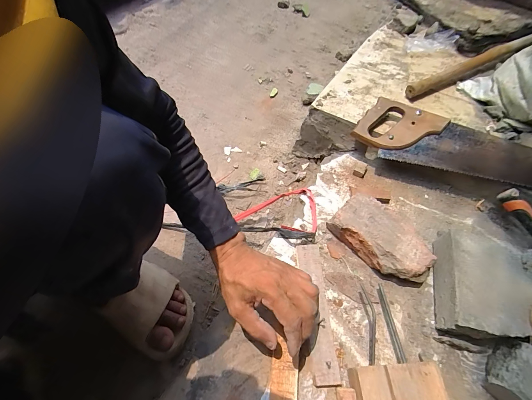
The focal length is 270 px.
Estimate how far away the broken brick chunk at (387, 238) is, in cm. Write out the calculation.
Edge pixels: (342, 206), (425, 279)
True size ≈ 18.7 cm
Apparent size = √((425 - 342)² + (279 - 206)²) = 111 px
Depth = focal length × true size / apparent size = 270 × 18.7 / 111 = 45.5 cm
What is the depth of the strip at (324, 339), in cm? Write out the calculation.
Edge pixels: (303, 245), (327, 387)
True size ≈ 21.8 cm
Apparent size = √((327 - 303)² + (387 - 245)²) = 144 px
Depth = focal length × true size / apparent size = 270 × 21.8 / 144 = 40.9 cm
